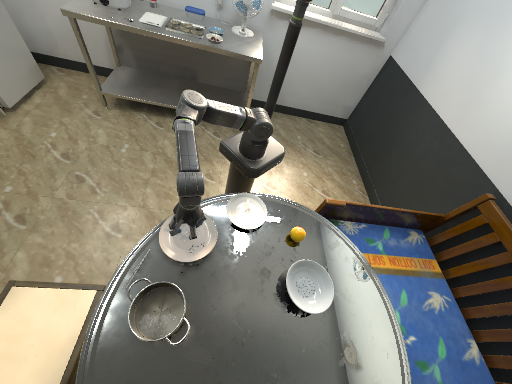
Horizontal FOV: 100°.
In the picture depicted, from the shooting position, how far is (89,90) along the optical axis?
234.4 centimetres

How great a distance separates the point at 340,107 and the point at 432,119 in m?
1.256

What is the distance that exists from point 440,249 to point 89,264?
8.029 ft

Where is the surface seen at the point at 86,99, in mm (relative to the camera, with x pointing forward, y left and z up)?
(2258, 1779, 971)

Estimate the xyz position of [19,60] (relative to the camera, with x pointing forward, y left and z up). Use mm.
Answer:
(1950, 2143, 1192)

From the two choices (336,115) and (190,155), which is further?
(336,115)

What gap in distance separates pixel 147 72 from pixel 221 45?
3.783 feet

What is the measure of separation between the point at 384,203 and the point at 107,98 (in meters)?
3.109

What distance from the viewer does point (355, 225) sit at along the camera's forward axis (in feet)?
4.943

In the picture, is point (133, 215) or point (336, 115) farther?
point (336, 115)

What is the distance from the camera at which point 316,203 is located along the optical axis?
84.88 inches

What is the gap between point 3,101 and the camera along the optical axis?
1871 mm

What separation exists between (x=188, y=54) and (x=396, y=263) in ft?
8.953

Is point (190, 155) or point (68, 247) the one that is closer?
point (190, 155)

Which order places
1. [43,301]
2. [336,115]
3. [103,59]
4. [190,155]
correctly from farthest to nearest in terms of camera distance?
1. [336,115]
2. [103,59]
3. [43,301]
4. [190,155]

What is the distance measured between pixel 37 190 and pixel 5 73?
1.147 m

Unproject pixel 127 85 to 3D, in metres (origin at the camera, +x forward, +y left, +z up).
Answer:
(2.225, 1.329, 1.101)

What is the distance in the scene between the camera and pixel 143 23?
1.679m

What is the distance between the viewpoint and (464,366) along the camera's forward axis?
44.66 inches

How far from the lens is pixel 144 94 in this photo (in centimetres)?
220.4

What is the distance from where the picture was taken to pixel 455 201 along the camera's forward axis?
1.510m

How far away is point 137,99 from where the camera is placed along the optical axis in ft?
7.036

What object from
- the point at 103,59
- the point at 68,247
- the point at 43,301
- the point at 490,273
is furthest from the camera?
the point at 103,59
